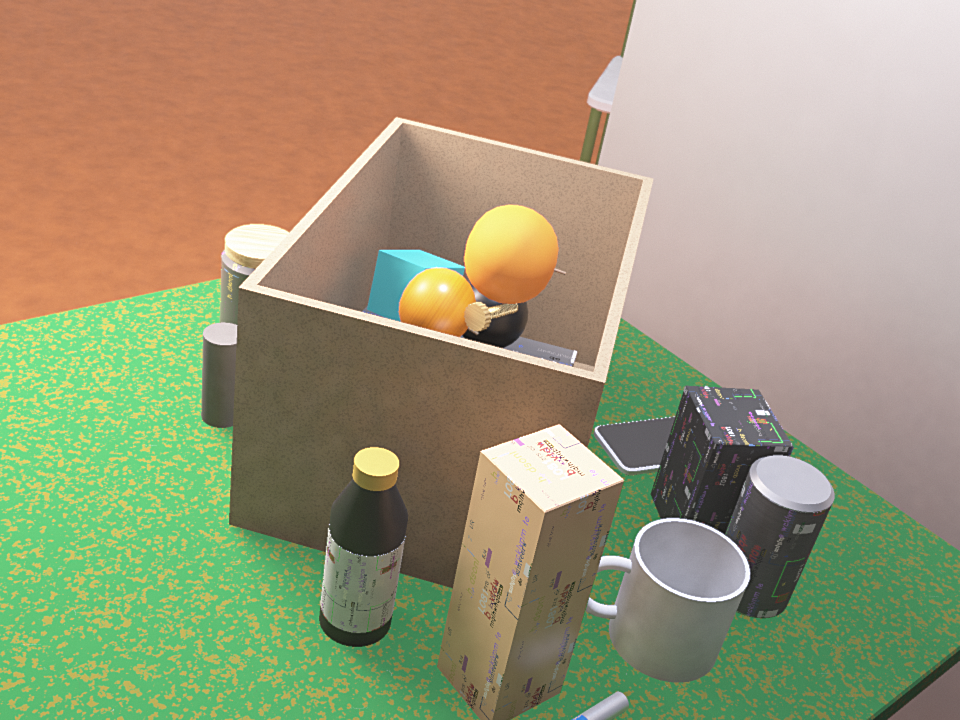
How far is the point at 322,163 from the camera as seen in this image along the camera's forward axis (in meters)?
3.105

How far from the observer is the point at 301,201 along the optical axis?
287.4 cm

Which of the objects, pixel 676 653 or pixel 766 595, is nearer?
pixel 676 653

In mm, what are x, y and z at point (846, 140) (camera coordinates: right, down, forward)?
(413, -247, 1200)

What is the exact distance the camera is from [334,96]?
357.7cm

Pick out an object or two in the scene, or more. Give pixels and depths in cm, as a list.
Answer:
- can [777, 529]: 80.8 cm
- box [526, 570]: 65.0 cm

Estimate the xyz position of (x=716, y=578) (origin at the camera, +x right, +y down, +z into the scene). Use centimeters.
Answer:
(18.3, 16.9, 82.3)

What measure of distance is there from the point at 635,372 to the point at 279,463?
46.9cm

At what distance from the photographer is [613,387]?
1.116 m

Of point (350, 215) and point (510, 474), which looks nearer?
point (510, 474)

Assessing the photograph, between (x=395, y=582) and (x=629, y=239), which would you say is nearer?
(x=395, y=582)

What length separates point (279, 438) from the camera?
79.8 cm

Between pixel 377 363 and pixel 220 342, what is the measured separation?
0.739 feet

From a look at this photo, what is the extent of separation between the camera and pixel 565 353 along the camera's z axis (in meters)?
1.000

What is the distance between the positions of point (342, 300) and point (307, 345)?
24.9 cm

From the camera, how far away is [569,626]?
718 mm

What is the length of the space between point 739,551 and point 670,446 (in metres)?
0.155

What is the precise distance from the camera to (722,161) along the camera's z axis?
1.338m
